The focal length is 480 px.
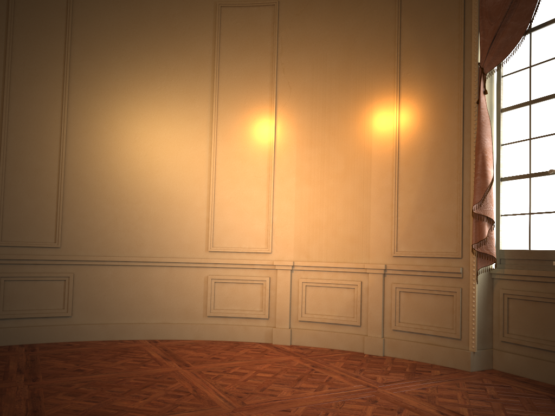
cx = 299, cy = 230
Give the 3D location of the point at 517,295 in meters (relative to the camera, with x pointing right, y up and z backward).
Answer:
(1.85, -0.55, -4.07)

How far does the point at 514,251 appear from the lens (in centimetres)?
411

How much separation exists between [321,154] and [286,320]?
71.5 inches

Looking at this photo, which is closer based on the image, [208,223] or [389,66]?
[389,66]

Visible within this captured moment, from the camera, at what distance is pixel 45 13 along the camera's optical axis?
4972 mm

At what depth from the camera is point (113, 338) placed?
510 centimetres

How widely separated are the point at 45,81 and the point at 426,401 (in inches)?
186

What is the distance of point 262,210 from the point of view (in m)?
5.28

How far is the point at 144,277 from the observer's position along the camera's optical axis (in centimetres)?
523

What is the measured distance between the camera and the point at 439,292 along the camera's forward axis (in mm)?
4369

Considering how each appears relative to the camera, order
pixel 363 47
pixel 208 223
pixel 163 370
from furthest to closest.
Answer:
pixel 208 223, pixel 363 47, pixel 163 370

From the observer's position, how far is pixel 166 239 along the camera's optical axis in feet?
17.3

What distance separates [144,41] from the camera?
5.33m

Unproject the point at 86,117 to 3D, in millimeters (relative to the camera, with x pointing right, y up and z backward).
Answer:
(-2266, 1204, -5120)

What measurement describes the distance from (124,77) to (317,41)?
214 centimetres

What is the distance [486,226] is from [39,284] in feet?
14.2

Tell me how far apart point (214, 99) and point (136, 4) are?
134 cm

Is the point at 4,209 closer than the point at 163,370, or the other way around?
the point at 163,370

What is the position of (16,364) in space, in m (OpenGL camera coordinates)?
(-2.32, -1.11, -3.95)

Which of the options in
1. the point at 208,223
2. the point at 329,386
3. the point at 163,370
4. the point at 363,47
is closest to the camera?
the point at 329,386

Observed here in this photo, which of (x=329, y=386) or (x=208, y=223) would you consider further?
(x=208, y=223)

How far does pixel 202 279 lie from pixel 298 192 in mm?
1437

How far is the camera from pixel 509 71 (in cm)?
426
